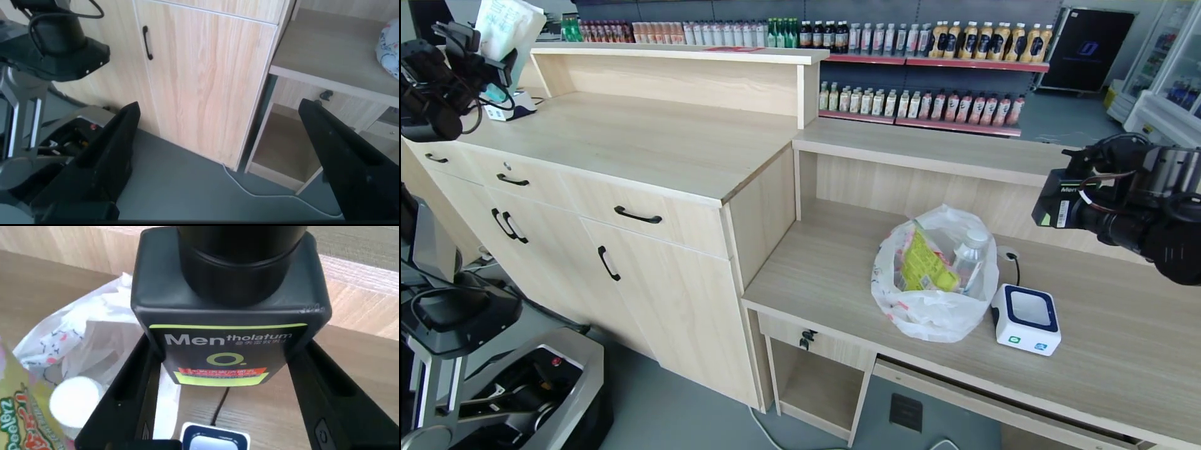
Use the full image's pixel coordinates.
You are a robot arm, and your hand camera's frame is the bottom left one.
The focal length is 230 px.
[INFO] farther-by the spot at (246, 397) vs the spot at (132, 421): 29.9 centimetres
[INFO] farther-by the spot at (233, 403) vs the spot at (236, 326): 28.8 centimetres
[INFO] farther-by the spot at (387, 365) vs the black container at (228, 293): 35.1 centimetres
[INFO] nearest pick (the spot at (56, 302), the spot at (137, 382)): the spot at (137, 382)
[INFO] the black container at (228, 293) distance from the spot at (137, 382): 5.0 centimetres
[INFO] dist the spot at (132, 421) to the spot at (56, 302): 40.1 centimetres
